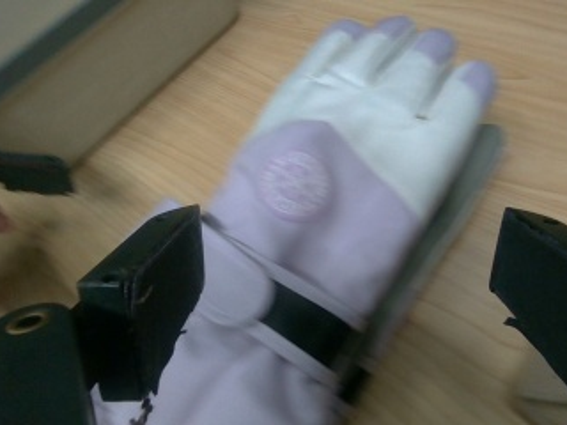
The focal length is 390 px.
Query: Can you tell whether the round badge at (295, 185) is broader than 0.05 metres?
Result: No
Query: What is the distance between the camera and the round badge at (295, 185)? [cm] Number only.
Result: 16.2
